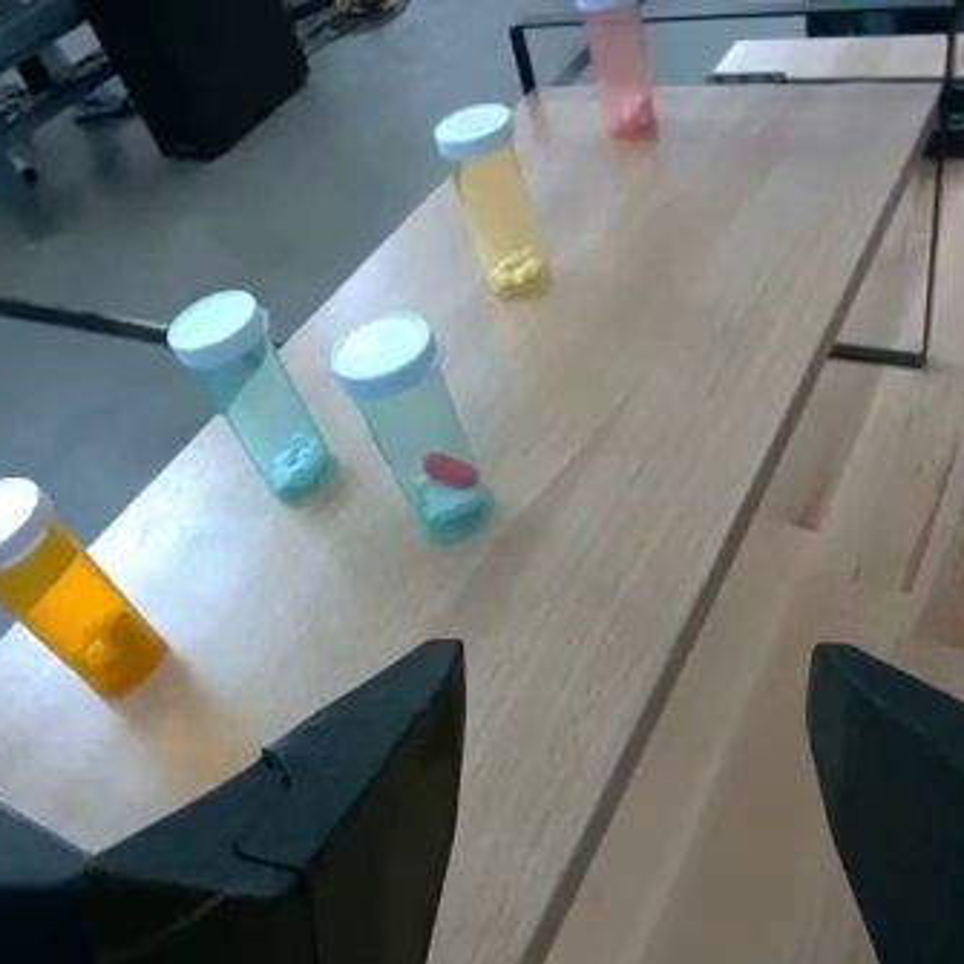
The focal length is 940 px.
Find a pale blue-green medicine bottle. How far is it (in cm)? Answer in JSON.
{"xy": [223, 343], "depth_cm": 25.3}
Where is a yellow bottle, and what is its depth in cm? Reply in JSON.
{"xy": [4, 542], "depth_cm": 21.3}
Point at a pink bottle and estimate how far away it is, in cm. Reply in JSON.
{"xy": [625, 125], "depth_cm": 40.6}
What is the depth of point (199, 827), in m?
0.063
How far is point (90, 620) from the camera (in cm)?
23.8
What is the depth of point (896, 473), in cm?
44.0
